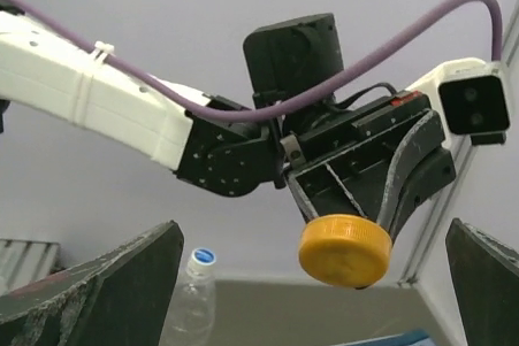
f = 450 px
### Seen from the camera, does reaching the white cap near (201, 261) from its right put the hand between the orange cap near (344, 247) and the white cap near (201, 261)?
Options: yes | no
yes

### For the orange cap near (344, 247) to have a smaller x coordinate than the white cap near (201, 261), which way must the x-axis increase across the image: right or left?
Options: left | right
left

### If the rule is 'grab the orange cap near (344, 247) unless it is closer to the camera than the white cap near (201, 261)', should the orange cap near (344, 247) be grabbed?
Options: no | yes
no

